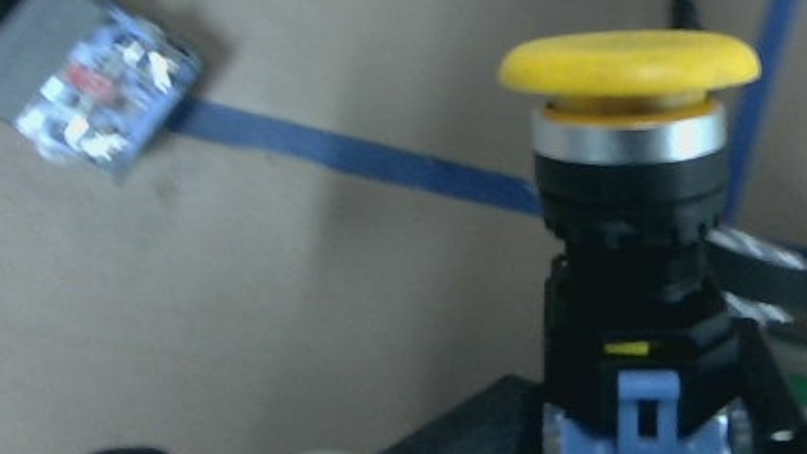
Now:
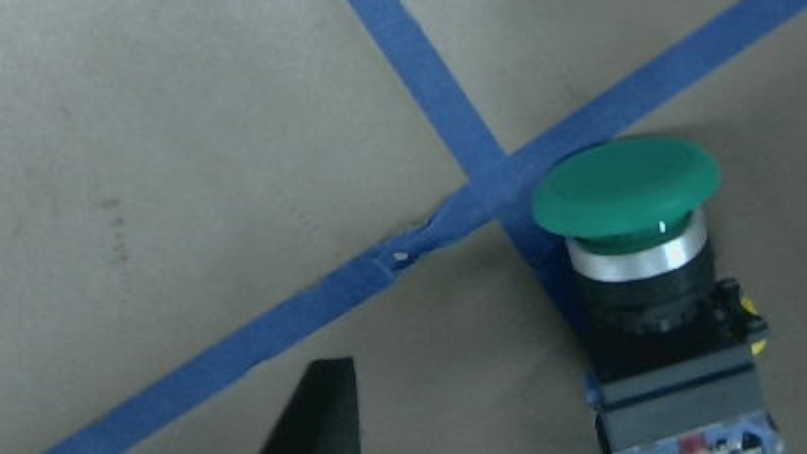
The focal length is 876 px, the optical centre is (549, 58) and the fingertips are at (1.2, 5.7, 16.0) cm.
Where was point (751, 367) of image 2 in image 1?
out of view
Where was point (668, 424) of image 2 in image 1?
[38, 74]
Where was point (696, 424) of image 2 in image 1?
[59, 57]
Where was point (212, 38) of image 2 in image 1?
out of view
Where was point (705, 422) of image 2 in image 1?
[65, 52]
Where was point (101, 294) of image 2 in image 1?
out of view
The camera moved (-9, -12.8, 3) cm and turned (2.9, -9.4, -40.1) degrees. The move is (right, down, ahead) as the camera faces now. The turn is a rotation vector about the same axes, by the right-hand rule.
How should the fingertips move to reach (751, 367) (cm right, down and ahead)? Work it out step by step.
In image 1: out of view, so can't triangulate
Depth: about 17.7 cm
Right of the camera = (x - centre x) * depth / focal length = (751 - 549) * 17.7 / 876 = 4.1 cm
Down from the camera = (y - centre y) * depth / focal length = (367 - 58) * 17.7 / 876 = 6.2 cm
Offset = (right, down, depth) - fingertips = (4.1, 6.2, 17.7) - (1.2, 5.7, 16.0) = (2.9, 0.5, 1.7) cm
Would the fingertips close on that exact spot? no
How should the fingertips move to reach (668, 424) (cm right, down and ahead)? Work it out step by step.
In image 1: (38, 74)
Lens distortion: small
Corrected for the turn = (38, 74) rotated by (-2.9, 9.4, 40.1) degrees = (292, -149)
Disparity in y = -149 - 424 = -573 px
Pixels from centre = -149 - 58 = -207 px
Depth = (focal length * move down - pixels from centre * move ahead) / disparity = (876 * (-12.8) - (-207) * 3) / (-573) = (-11212.8 - (-621)) / (-573) = -10591.8 / (-573) = 18.5 cm
Right of the camera = (x - centre x) * depth / focal length = (668 - 549) * 18.5 / 876 = 2.5 cm
Down from the camera = (y - centre y) * depth / focal length = (424 - 58) * 18.5 / 876 = 7.7 cm
Offset = (right, down, depth) - fingertips = (2.5, 7.7, 18.5) - (1.2, 5.7, 16.0) = (1.3, 2.0, 2.5) cm
Would the fingertips close on that exact spot? no
